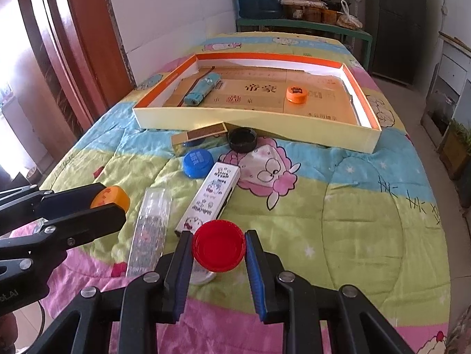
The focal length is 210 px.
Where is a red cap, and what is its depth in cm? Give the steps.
Position in the image: (219, 250)
Endpoints: (218, 219), (218, 272)
Size in the image = 272 - 219 = 53 px
True size ≈ 3.0 cm
Depth = focal length × true size / size in the image = 210 × 3.0 / 53 = 11.9 cm
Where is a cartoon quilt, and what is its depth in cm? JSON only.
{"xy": [343, 210], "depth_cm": 15.7}
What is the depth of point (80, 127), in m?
0.462
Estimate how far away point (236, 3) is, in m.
0.922
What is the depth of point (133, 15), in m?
0.321
